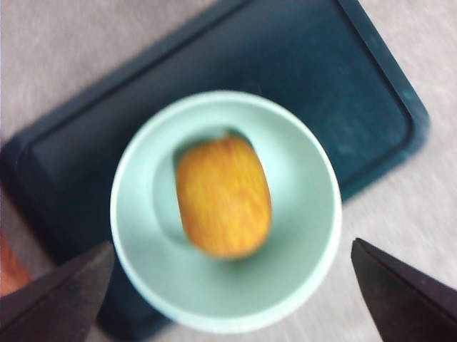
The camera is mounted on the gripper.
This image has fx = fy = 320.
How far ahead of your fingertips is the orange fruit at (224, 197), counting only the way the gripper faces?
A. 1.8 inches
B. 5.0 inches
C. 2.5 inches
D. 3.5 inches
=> C
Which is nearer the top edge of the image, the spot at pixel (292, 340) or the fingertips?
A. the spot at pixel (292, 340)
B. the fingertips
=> B
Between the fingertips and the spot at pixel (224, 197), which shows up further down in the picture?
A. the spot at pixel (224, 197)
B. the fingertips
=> B
